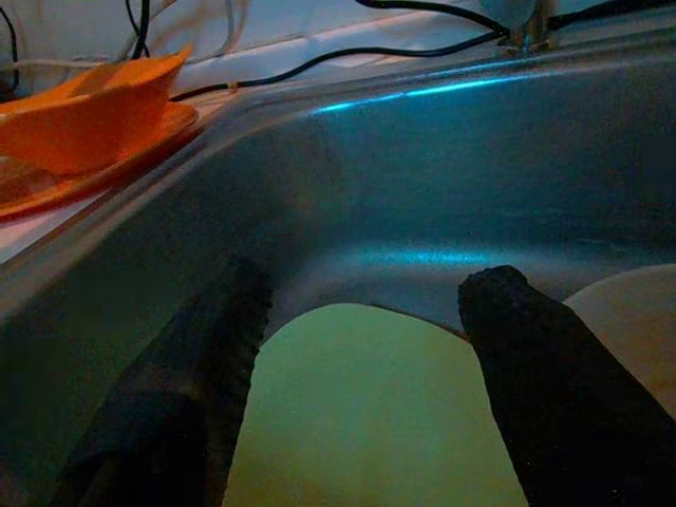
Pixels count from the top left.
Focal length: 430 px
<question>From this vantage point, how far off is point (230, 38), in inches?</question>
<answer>17.7 inches</answer>
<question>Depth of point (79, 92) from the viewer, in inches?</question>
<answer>15.6 inches</answer>
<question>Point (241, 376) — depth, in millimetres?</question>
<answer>77 millimetres</answer>
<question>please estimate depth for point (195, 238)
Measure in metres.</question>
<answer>0.304 metres</answer>
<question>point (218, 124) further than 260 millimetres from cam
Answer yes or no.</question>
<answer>yes</answer>
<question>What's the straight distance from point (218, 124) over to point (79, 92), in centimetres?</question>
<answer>15.8 centimetres</answer>
